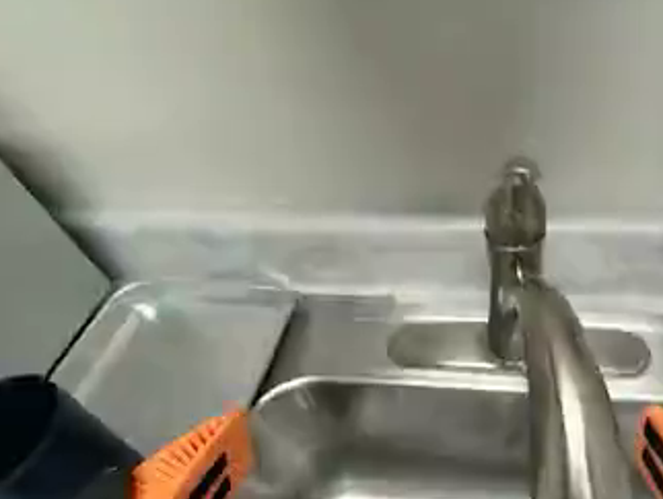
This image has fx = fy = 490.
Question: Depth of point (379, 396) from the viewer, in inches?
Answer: 19.9 in

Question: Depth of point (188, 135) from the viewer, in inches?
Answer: 21.5 in

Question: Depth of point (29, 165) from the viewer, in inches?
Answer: 25.4 in

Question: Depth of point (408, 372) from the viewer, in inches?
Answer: 19.1 in

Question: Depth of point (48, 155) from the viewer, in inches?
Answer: 24.7 in

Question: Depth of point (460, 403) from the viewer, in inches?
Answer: 18.7 in

